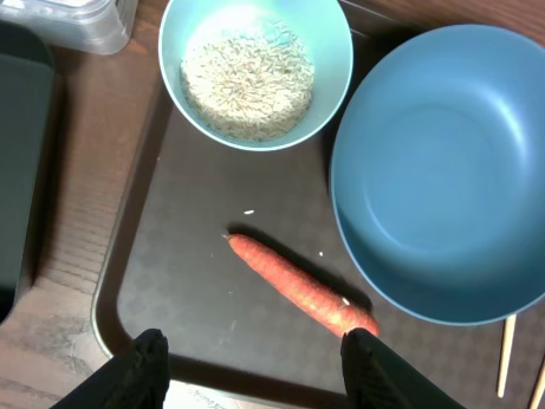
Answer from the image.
Q: Suppose the carrot seen at 342,317 was accidentally set down in the rice seen at 247,70's spot. To return it, should it go right or left in this view?
A: Right
Q: Suppose a pointer is wrongly resting on the rice seen at 247,70 instead of the carrot seen at 342,317. To fix it, should it slide right or left in the picture?
A: Right
Q: Does the blue dish seen at 468,167 fall inside the left half of the frame?
A: No
